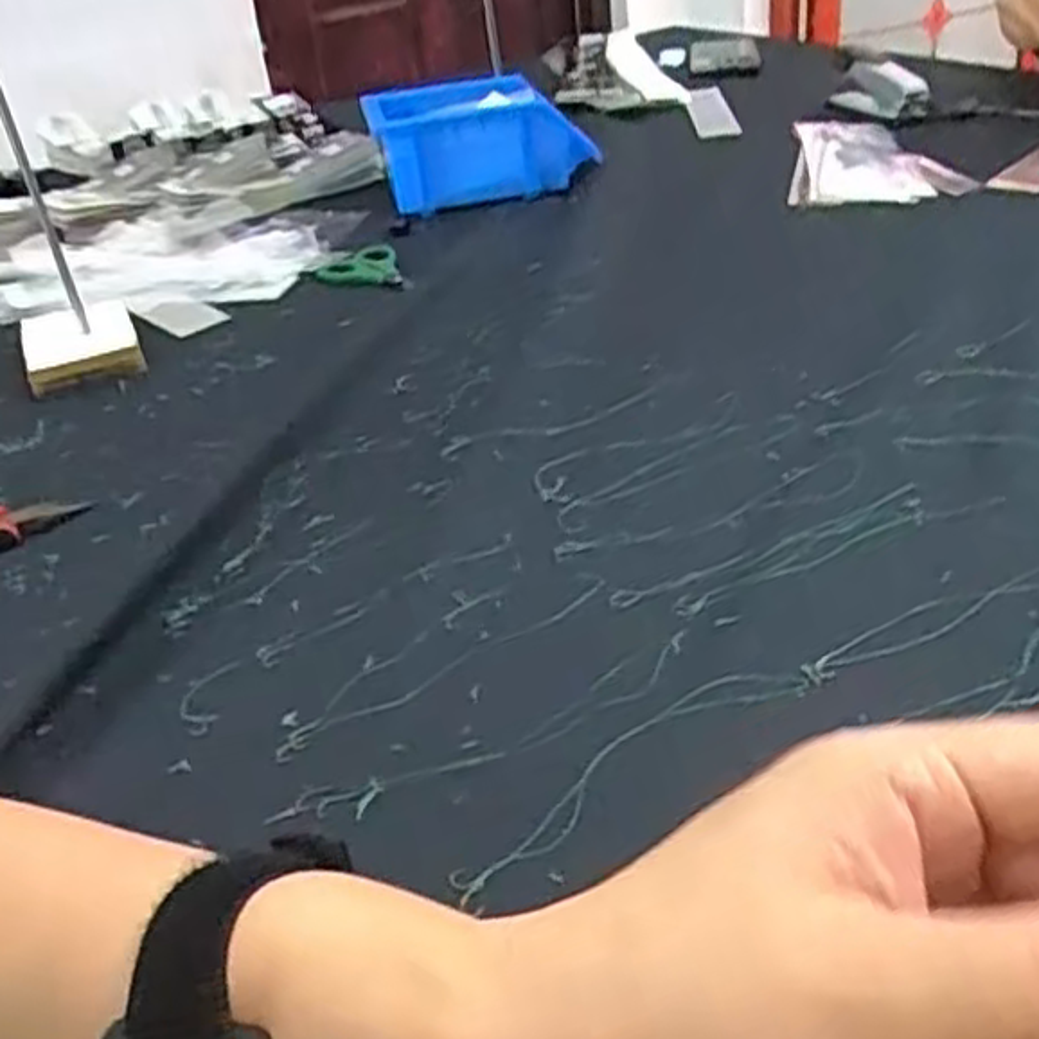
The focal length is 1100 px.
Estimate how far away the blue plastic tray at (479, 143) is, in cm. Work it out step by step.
Edge pixels: (386, 175), (595, 143)
True size ~ 18.1 cm
Apparent size = sqrt((595 - 386)**2 + (175 - 143)**2) = 211 px
Distance = focal length * true size / apparent size = 1100 * 18.1 / 211 = 94.4 cm
